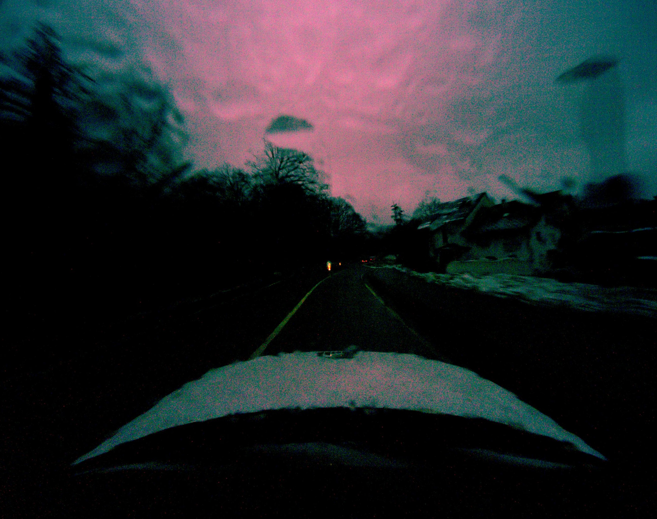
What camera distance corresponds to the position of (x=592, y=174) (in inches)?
190

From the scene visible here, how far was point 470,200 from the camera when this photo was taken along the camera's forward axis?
37.4m

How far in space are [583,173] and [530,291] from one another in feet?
17.1

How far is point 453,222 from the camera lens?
34738 millimetres

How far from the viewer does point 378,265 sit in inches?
1995

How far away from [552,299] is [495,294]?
1457 mm

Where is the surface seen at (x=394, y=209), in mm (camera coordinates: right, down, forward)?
(14633, -11357, 58239)

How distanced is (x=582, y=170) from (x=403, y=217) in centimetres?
5615

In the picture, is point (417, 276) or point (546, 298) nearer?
point (546, 298)

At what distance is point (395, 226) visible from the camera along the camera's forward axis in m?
59.4

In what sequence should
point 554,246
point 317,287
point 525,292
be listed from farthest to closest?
point 554,246
point 317,287
point 525,292

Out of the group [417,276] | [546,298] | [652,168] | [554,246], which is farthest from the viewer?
[554,246]

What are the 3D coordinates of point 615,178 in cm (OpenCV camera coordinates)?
(546, -153, 476)

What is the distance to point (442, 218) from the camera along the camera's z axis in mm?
37763

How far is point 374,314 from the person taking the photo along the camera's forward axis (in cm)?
671

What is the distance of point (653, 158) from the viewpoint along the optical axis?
14.3ft

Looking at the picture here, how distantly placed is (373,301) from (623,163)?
650 cm

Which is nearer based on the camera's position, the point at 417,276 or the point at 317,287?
the point at 317,287

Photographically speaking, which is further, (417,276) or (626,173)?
(417,276)

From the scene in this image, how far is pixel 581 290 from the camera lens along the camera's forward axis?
7.72 m

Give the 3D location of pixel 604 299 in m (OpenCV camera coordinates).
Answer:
(7.02, 1.07, 6.35)

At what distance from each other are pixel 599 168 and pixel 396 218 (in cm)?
5593

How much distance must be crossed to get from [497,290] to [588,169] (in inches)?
219
